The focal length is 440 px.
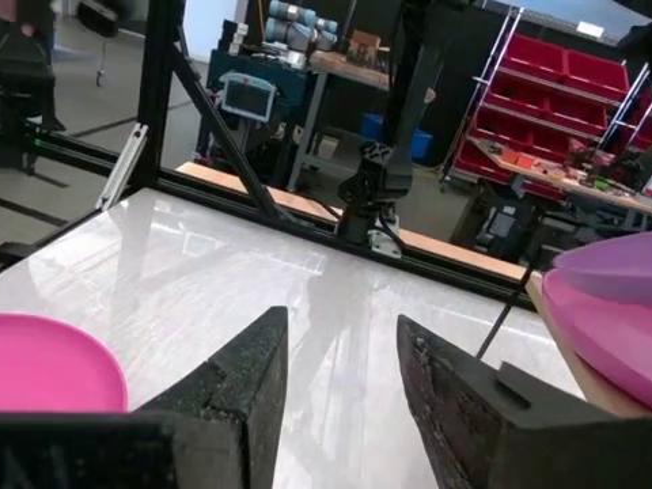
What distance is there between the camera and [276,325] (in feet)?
0.305

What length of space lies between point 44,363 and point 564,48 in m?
4.363

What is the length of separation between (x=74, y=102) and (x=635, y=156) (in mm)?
4338

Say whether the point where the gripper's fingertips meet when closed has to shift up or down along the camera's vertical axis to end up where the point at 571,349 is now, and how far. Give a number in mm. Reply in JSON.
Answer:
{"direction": "down", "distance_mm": 58}

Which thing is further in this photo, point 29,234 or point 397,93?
point 29,234

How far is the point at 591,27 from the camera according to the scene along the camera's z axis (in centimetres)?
369.6

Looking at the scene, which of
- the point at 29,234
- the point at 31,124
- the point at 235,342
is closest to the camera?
the point at 235,342

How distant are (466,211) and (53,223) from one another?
2573 millimetres

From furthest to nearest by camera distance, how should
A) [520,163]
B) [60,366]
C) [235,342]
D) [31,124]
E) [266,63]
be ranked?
[520,163] → [266,63] → [31,124] → [60,366] → [235,342]

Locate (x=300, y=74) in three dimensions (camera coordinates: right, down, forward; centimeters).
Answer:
(-15.4, -100.8, 259.9)

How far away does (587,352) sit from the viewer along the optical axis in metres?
0.311

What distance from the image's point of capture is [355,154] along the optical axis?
3324 mm

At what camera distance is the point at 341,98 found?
11.371 feet

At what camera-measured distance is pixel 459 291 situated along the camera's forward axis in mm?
704

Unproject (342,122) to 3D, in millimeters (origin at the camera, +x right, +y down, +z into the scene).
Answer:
(129, -985, 3595)

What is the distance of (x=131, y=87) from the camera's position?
4225 millimetres

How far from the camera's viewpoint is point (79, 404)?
0.327 metres

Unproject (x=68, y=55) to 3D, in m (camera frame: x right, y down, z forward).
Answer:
(-2.623, -1.931, 4.273)

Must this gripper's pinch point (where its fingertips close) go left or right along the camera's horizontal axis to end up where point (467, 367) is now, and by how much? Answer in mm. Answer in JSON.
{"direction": "right", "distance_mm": 21}

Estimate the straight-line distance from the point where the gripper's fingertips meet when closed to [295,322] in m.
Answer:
0.414

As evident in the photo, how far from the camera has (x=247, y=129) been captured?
275.8cm

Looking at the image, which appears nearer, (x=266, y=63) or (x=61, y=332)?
(x=61, y=332)

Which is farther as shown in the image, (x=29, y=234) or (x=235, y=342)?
(x=29, y=234)

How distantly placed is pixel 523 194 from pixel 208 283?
292.8 centimetres

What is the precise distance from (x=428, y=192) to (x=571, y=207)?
3.558 feet

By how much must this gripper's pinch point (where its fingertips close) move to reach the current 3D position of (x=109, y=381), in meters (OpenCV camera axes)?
(-0.178, 0.092, 0.233)

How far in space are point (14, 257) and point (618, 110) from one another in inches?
172.17
